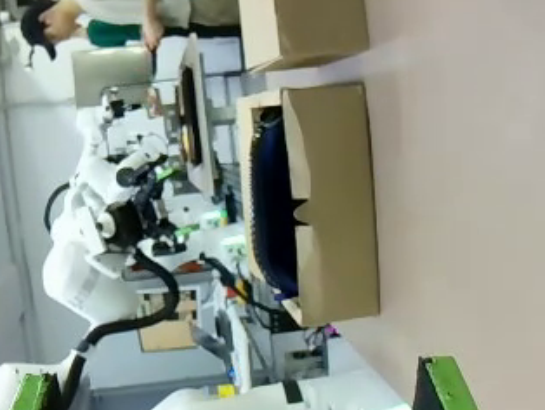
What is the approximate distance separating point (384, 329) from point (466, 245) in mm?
221

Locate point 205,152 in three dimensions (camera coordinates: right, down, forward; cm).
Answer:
(-26.1, -20.9, 248.4)

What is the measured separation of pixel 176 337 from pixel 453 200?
3121mm

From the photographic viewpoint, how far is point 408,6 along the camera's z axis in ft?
1.612

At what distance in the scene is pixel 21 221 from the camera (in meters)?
5.677

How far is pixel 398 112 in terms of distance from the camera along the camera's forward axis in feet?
1.800

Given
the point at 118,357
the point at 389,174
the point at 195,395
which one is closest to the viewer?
the point at 389,174

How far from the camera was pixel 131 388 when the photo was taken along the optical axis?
521.7cm

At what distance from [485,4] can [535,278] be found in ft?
0.569

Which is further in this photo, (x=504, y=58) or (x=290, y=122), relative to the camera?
(x=290, y=122)

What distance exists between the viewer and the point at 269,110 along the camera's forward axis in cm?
70.4

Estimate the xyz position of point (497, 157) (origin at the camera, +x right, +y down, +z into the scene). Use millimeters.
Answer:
(147, -31, 395)

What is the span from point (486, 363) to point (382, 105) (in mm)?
259

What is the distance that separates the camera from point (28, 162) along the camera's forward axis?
18.467 ft

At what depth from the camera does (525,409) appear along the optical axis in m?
0.385

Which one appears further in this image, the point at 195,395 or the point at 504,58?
the point at 195,395

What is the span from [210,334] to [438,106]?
3021mm

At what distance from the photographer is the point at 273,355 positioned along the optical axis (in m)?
2.661

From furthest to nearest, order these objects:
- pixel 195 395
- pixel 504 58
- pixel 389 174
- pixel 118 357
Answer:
1. pixel 118 357
2. pixel 195 395
3. pixel 389 174
4. pixel 504 58

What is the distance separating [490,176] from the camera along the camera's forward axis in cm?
40.9

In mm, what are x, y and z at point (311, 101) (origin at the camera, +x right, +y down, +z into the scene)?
(38, -99, 604)

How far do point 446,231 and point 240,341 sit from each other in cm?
232.4
